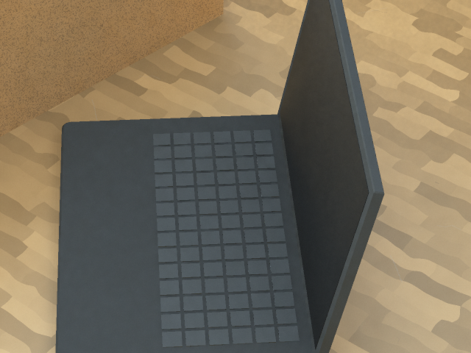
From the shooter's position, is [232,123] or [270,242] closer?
[270,242]

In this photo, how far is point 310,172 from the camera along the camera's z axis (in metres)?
1.196

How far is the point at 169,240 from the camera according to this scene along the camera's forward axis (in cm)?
122.4

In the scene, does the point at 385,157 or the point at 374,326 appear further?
the point at 385,157

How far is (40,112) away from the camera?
136.4 cm

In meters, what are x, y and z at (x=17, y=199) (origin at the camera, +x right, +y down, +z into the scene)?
(-0.198, 0.021, 1.278)

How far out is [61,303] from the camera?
46.03 inches

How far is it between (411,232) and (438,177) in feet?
0.263

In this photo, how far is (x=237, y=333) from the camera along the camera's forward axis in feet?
3.760

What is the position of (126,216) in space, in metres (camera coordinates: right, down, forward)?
(-0.096, 0.036, 1.246)

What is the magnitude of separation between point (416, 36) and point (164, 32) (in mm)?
264

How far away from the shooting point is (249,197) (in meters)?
1.265

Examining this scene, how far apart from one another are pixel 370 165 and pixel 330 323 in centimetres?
14.4

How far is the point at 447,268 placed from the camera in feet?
4.006

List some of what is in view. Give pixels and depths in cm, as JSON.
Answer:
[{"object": "laptop", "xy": [222, 217], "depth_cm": 124.6}]

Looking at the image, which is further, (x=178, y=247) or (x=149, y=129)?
(x=149, y=129)

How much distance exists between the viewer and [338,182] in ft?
3.599

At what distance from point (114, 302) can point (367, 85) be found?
1.262 feet
